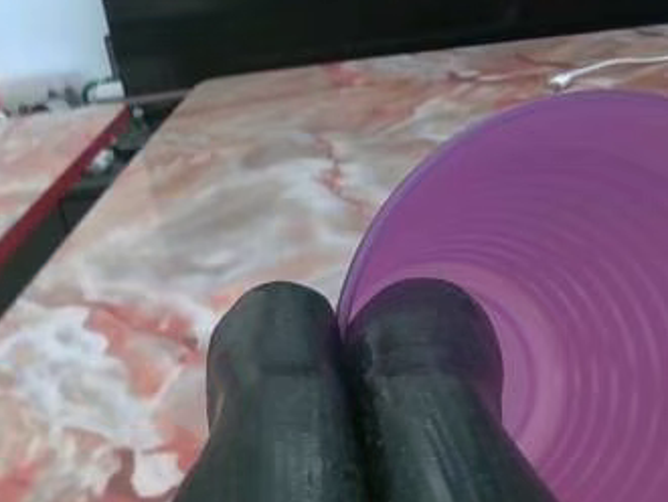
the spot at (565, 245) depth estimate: 14.7 cm
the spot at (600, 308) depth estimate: 15.1 cm
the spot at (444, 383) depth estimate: 8.2 cm
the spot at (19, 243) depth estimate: 67.3 cm
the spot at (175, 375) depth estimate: 40.6 cm
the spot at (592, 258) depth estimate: 14.6 cm
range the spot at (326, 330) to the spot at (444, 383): 2.2 cm
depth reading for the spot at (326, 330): 10.0 cm
